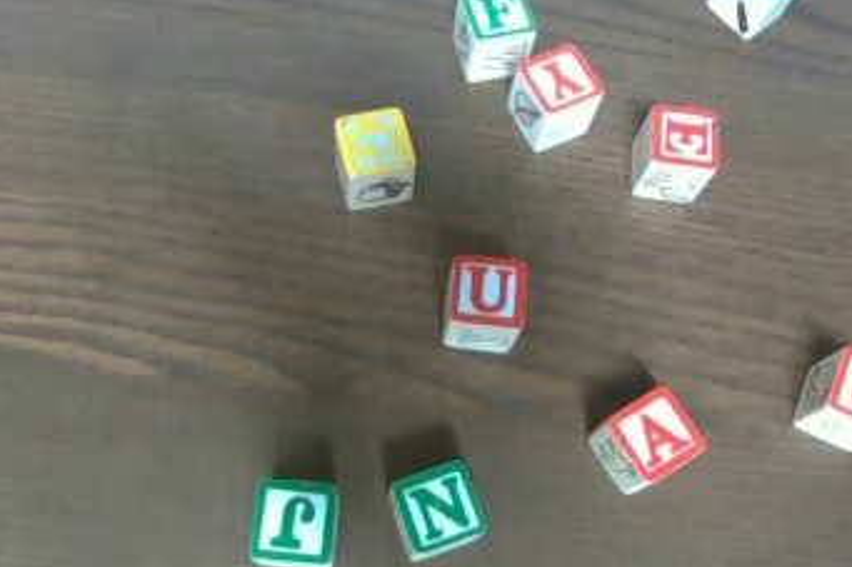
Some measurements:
1. If objects are stored in an array ordered by image column, with index 0 at the left, which gets index 0: the green-lettered cube located at <296, 508> or the red-faced cube located at <645, 443>?
the green-lettered cube
2. In a horizontally flipped copy of this photo, which side of the green-lettered cube located at <296, 508> would the red-faced cube located at <645, 443> be on: left or right?
left
